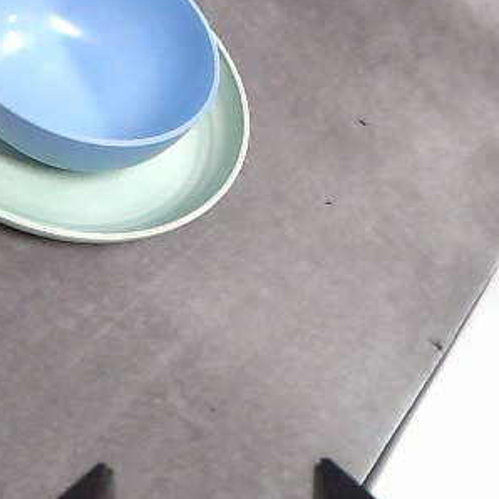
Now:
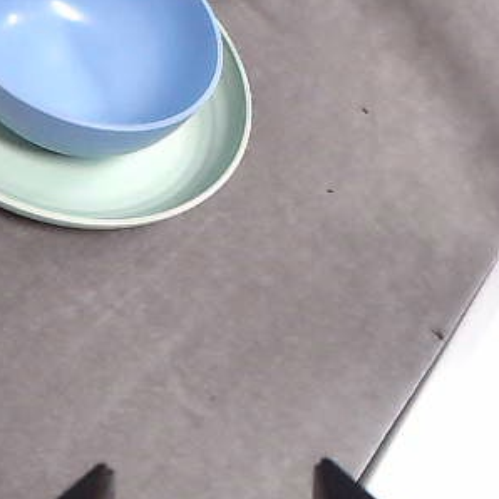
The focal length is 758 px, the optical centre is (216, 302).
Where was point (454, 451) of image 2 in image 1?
[454, 462]
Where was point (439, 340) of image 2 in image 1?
[438, 351]
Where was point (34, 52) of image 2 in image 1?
[34, 67]
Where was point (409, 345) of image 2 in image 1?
[408, 356]
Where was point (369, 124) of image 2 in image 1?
[367, 136]
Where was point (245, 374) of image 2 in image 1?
[244, 386]
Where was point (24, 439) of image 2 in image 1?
[24, 452]
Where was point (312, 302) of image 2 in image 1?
[311, 313]
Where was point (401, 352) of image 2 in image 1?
[400, 363]
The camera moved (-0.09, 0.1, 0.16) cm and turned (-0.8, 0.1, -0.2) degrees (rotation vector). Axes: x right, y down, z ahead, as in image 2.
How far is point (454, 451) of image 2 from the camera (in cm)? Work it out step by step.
Match in image 1: (454, 462)
Lens distortion: small
With the camera's turn undone = (454, 462) rotated by (0.8, -0.1, 0.2) degrees = (451, 452)
Disparity in x = 451 − 454 = -3 px, too small to triangulate
Estimated depth ≈ 40.8 cm
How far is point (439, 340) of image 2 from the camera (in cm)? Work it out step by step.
Match in image 1: (438, 351)
Lens distortion: small
With the camera's turn undone = (438, 351) rotated by (0.8, -0.1, 0.2) degrees = (436, 341)
Disparity in x = 436 − 439 = -3 px, too small to triangulate
Estimated depth ≈ 44.1 cm
